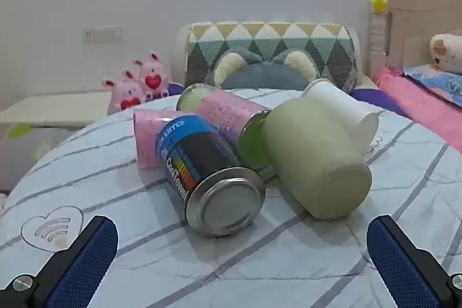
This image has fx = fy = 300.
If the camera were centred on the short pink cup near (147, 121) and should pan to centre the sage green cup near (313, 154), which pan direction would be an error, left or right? left
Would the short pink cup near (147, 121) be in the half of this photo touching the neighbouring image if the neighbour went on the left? yes
